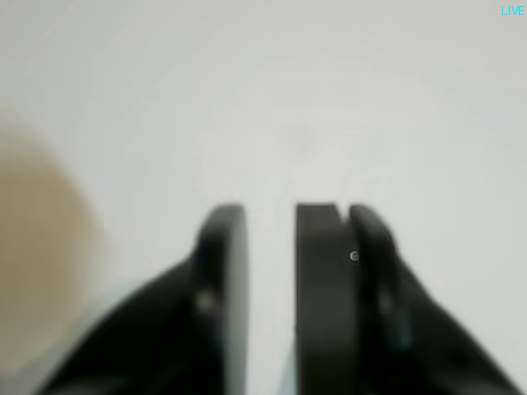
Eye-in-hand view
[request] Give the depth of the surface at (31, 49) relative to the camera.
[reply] 7.9 inches
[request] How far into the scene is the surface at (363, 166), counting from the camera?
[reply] 6.9 inches
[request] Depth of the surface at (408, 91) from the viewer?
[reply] 7.0 inches
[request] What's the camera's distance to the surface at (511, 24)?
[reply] 7.0 inches
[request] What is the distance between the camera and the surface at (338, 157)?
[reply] 7.0 inches
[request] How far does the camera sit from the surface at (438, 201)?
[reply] 6.6 inches
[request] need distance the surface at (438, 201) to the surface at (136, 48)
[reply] 3.4 inches
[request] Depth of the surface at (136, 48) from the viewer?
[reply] 7.7 inches
